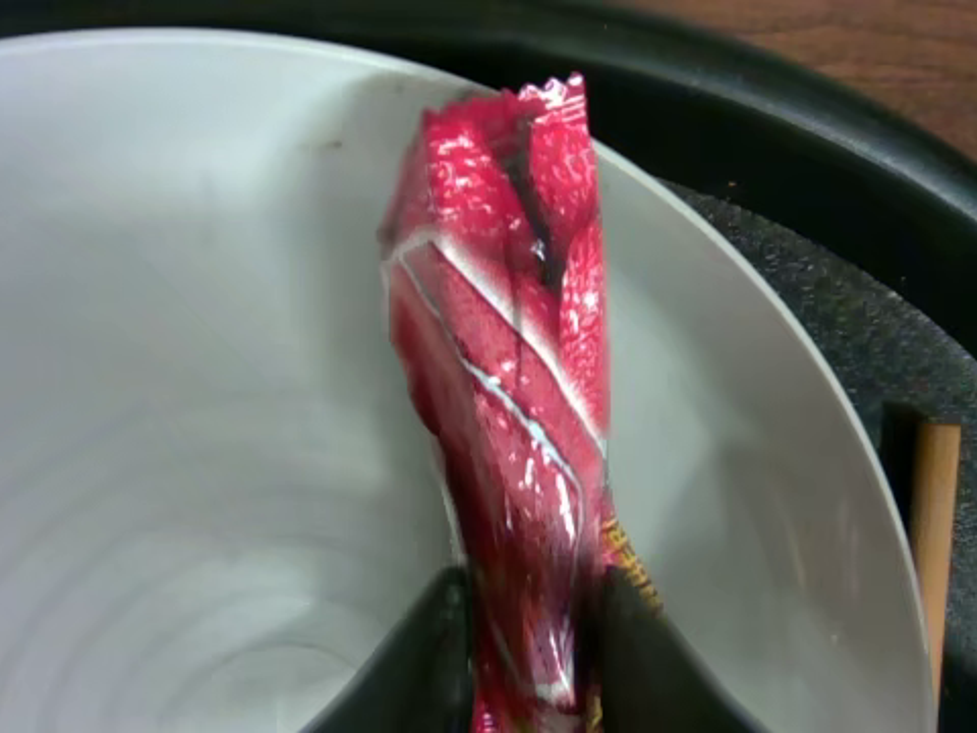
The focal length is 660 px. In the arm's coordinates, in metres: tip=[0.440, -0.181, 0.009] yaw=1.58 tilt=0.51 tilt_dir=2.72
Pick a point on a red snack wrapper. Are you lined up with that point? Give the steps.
Red snack wrapper: pixel (505, 387)
Where the gripper would land: (533, 602)
Gap right in the image ~ -0.007 m
Gap up in the image ~ 0.031 m
Image right, in the arm's axes = (cos(yaw), sin(yaw)) = (cos(1.58), sin(1.58)) = (-0.009, 1.000)
Image up, in the arm's axes = (-sin(yaw), cos(yaw)) = (-1.000, -0.009)
Move = gap right * image right + gap up * image up = -0.007 * (-0.009, 1.000) + 0.031 * (-1.000, -0.009) = (-0.031, -0.007) m
Goal = tip + move = (0.440, -0.181) + (-0.031, -0.007) = (0.409, -0.188) m
Distance to move = sqrt((-0.031)**2 + (-0.007)**2) = 0.032 m
Lined up (within 0.02 m)? 0.032 >= 0.02, so no
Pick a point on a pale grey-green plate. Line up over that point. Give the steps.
Pale grey-green plate: pixel (153, 408)
Where the gripper would land: (533, 602)
Gap right in the image ~ -0.053 m
Gap up in the image ~ 0.027 m
Image right, in the arm's axes = (cos(yaw), sin(yaw)) = (cos(1.58), sin(1.58)) = (-0.009, 1.000)
Image up, in the arm's axes = (-sin(yaw), cos(yaw)) = (-1.000, -0.009)
Move = gap right * image right + gap up * image up = -0.053 * (-0.009, 1.000) + 0.027 * (-1.000, -0.009) = (-0.027, -0.053) m
Goal = tip + move = (0.440, -0.181) + (-0.027, -0.053) = (0.413, -0.234) m
Distance to move = sqrt((-0.027)**2 + (-0.053)**2) = 0.059 m
Lined up before moving (within 0.02 m)? 0.059 >= 0.02, so no
